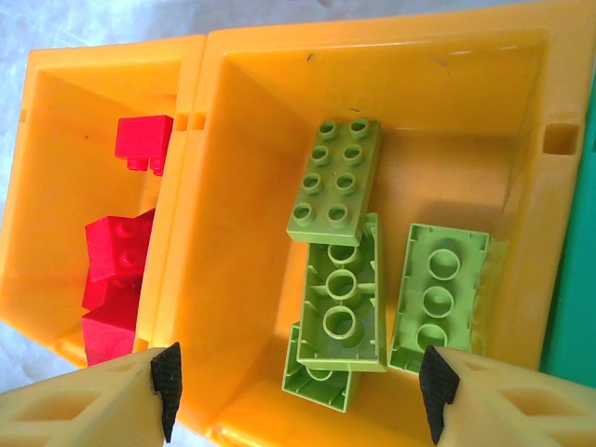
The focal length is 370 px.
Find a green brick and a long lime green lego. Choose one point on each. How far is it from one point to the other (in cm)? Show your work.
Green brick: at (331, 200), depth ≈ 16.3 cm
Long lime green lego: at (342, 325), depth ≈ 15.4 cm
Offset across the image ≈ 5.3 cm
Depth offset = 16.3 - 15.4 = 0.9 cm
Straight-line distance = √(offset across the image² + depth offset²) = √(5.3² + 0.9²) = 5.4 cm
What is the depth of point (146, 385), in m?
0.076
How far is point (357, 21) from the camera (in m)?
0.111
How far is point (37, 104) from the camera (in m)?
0.199
